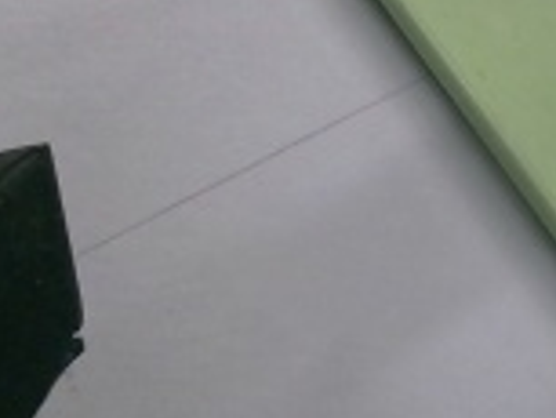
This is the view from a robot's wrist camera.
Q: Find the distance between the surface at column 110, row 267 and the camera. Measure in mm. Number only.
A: 176
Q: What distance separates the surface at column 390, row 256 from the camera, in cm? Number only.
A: 18.3
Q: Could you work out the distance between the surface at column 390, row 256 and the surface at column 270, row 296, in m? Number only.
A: 0.030
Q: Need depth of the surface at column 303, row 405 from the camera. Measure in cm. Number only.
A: 16.7
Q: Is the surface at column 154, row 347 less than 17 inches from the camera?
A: Yep.
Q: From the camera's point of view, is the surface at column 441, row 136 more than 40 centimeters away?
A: Nope.
